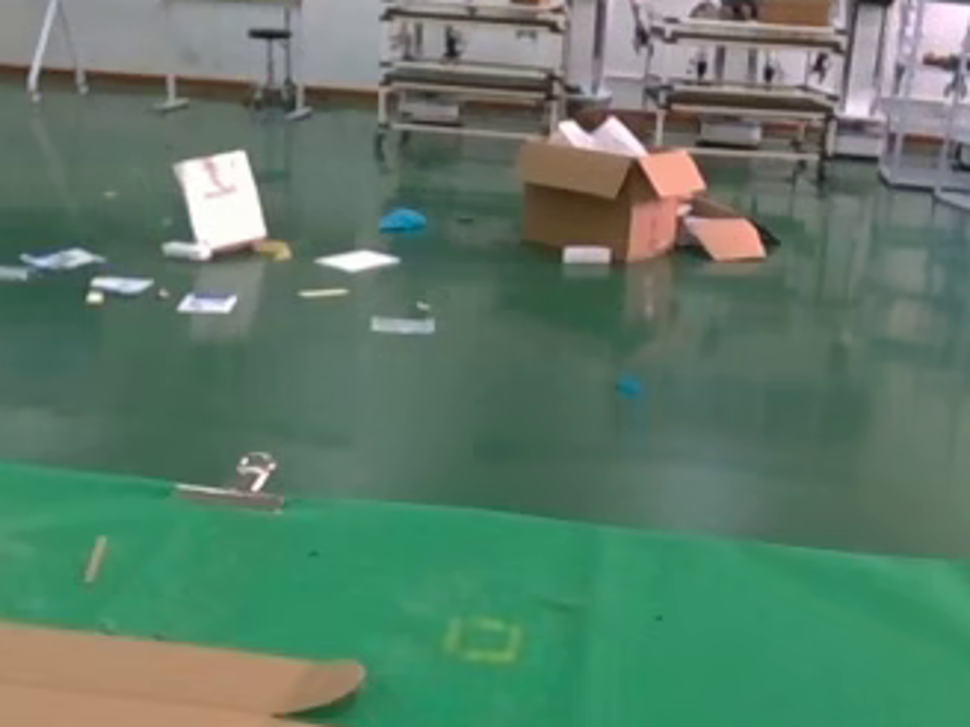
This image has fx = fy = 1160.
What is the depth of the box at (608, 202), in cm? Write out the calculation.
Actual span: about 58.5 cm
Edge pixels: (524, 195), (677, 209)
Apparent span = sqrt((677 - 524)^2 + (209 - 195)^2) = 154 px
Distance = focal length * actual span / apparent span = 1160 * 58.5 / 154 = 440.6 cm
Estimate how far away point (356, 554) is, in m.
0.71
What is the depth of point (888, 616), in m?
0.68
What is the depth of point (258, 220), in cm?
429.7
